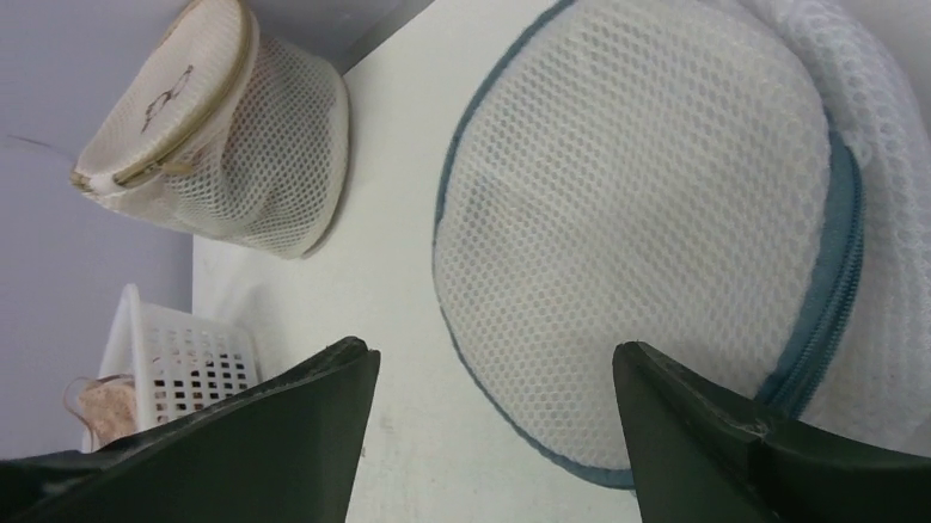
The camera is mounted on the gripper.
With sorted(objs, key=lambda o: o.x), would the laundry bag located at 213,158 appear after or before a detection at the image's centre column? before
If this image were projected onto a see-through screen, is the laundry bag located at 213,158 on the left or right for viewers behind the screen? right
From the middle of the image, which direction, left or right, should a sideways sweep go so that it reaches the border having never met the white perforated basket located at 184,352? right
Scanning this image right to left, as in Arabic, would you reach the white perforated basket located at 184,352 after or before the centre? after
